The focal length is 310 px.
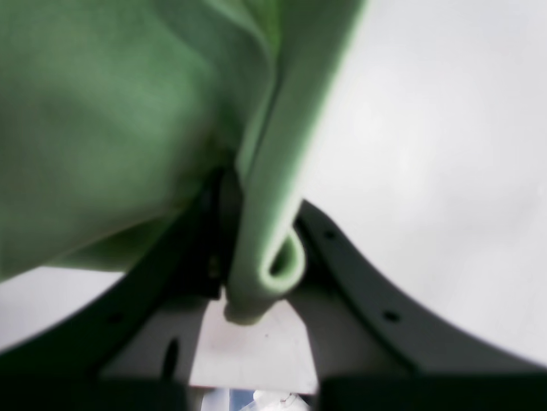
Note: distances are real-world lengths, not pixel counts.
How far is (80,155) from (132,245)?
4.0 cm

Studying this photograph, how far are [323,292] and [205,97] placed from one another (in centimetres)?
7.9

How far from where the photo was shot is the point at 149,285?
6.4cm

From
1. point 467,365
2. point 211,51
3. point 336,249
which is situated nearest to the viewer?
point 467,365

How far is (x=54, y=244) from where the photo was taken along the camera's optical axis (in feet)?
0.391

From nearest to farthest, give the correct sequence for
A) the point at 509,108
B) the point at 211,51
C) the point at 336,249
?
the point at 336,249 < the point at 211,51 < the point at 509,108

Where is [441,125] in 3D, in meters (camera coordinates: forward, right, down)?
(0.150, 0.078, -0.037)

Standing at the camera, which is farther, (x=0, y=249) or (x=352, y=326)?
(x=0, y=249)

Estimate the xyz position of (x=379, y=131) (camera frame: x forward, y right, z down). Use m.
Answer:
(0.146, 0.048, -0.034)

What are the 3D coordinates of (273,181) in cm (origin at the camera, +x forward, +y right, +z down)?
(8.6, 0.0, -0.7)

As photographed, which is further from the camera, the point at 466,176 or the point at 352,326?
the point at 466,176

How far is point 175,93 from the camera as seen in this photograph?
11.0 centimetres

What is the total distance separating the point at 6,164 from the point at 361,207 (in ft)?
0.483

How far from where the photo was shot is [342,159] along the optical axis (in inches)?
5.80

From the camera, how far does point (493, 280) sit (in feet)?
0.576

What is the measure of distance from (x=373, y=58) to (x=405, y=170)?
0.175 feet

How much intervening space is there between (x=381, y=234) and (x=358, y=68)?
0.079 m

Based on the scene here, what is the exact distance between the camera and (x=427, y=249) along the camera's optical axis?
0.165m

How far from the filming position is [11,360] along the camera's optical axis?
44mm

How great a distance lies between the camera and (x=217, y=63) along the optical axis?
10.9 cm

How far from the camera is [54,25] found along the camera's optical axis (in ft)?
0.345

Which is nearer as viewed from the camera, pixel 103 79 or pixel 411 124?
pixel 103 79

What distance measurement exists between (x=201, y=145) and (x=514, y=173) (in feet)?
0.501
